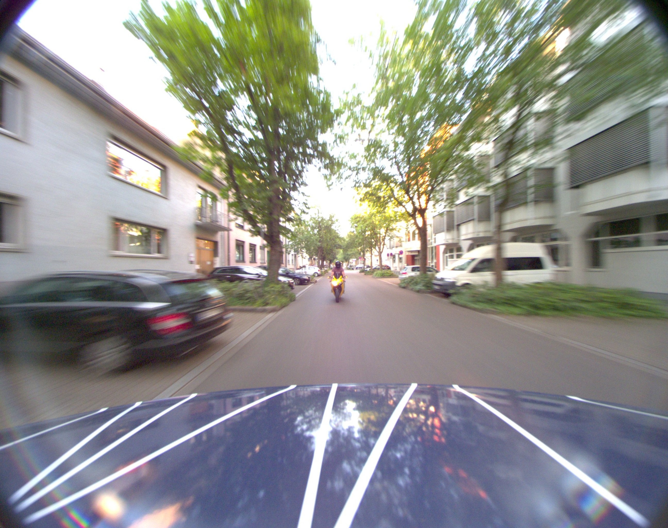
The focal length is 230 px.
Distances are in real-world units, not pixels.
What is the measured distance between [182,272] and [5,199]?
287 inches

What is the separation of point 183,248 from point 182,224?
1387 mm

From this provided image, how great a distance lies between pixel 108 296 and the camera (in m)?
3.38

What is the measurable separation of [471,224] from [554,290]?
10163 mm

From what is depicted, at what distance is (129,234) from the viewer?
10559 mm

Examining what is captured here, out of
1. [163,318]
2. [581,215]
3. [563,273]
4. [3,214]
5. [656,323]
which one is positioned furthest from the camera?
[563,273]

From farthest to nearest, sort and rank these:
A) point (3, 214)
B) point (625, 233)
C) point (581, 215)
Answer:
point (581, 215)
point (625, 233)
point (3, 214)

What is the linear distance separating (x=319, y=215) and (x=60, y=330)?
2912 centimetres

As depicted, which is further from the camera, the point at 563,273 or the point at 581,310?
the point at 563,273

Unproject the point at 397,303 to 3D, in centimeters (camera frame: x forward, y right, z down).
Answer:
(975, 257, 154)

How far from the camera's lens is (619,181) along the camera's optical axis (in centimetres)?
828

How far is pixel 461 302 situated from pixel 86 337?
9.66 meters

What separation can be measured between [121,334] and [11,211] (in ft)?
23.8

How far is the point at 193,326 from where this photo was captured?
147 inches

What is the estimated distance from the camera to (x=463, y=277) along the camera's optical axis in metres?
9.93

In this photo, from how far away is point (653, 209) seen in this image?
8.26 meters

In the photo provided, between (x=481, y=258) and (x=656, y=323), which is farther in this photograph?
(x=481, y=258)

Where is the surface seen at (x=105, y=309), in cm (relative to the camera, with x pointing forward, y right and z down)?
(334, -327, 61)

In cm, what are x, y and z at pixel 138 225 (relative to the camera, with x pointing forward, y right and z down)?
(1033, -868, -179)

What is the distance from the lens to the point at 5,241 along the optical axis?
7.61m

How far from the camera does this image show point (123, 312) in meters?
3.39

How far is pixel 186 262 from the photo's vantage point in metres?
13.6
